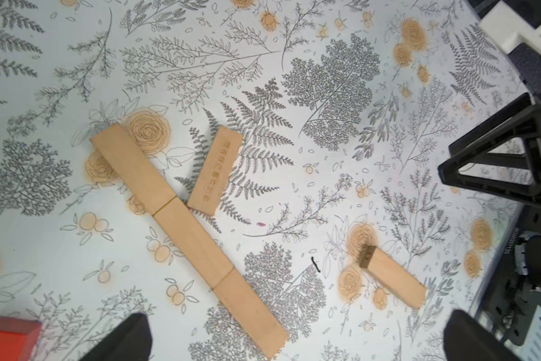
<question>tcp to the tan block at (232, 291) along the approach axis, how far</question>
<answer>11.5 centimeters</answer>
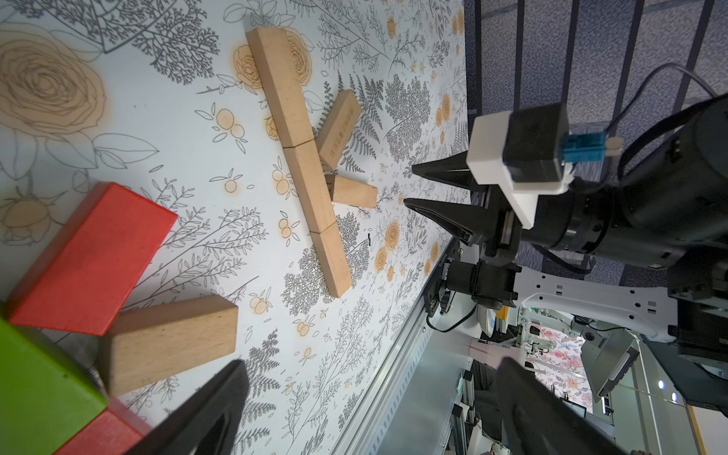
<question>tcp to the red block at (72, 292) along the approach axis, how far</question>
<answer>2.0 centimeters</answer>
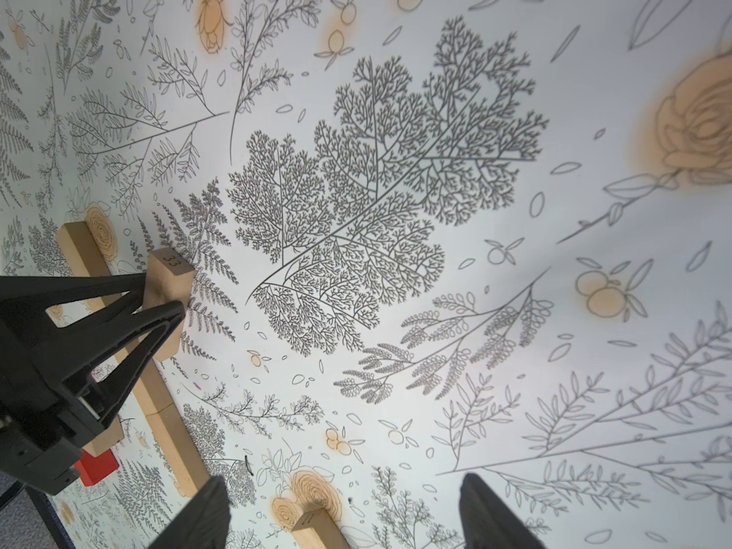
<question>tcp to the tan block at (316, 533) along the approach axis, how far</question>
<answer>6.4 centimeters</answer>
